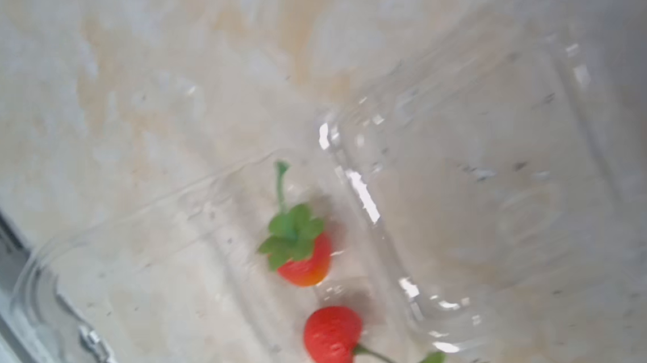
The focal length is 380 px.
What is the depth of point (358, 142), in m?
0.156
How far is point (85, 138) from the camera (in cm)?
17.2
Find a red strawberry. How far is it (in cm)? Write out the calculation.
Pixel: (333, 326)
Edges: (303, 332), (355, 346)
Span in pixels = √((355 - 303)² + (346 - 332)²) = 54 px
Real span ≈ 2.2 cm
Depth = focal length · real span / span in pixels = 380 · 2.2 / 54 = 15.5 cm
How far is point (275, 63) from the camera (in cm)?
15.6
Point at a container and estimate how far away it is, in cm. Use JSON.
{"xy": [458, 190], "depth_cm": 15.4}
